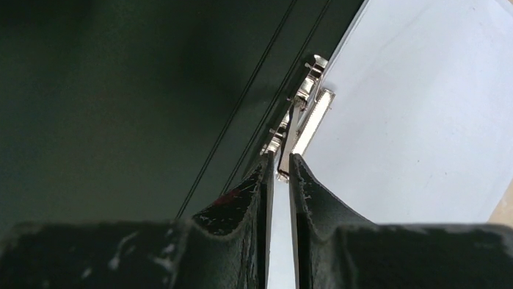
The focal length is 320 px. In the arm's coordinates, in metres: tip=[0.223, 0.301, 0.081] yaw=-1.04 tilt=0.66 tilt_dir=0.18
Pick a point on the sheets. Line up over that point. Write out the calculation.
Sheets: pixel (433, 120)
Where the gripper would land: (257, 121)
Error right in the picture ≈ 0.140 m
Error up in the picture ≈ -0.009 m
Picture right, in the arm's axes = (cos(yaw), sin(yaw)) = (cos(-1.04), sin(-1.04)) = (0.506, -0.862)
Picture up, in the arm's axes = (-sin(yaw), cos(yaw)) = (0.862, 0.506)
Move = error right × picture right + error up × picture up = 0.140 × (0.506, -0.862) + (-0.009) × (0.862, 0.506) = (0.063, -0.125) m
New position = tip + move = (0.223, 0.301) + (0.063, -0.125) = (0.286, 0.176) m
Distance to move = √(0.063² + (-0.125)²) = 0.140 m
Lined up before moving (within 0.02 m)? 0.140 ≥ 0.02, so no
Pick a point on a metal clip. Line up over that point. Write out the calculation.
Metal clip: pixel (304, 109)
Where the gripper would land: (257, 121)
Error right in the picture ≈ 0.031 m
Error up in the picture ≈ 0.007 m
Picture right, in the arm's axes = (cos(yaw), sin(yaw)) = (cos(-1.04), sin(-1.04)) = (0.506, -0.862)
Picture up, in the arm's axes = (-sin(yaw), cos(yaw)) = (0.862, 0.506)
Move = error right × picture right + error up × picture up = 0.031 × (0.506, -0.862) + 0.007 × (0.862, 0.506) = (0.022, -0.023) m
New position = tip + move = (0.223, 0.301) + (0.022, -0.023) = (0.245, 0.278) m
Distance to move = √(0.022² + (-0.023)²) = 0.032 m
Lined up before moving (within 0.02 m)? 0.032 ≥ 0.02, so no
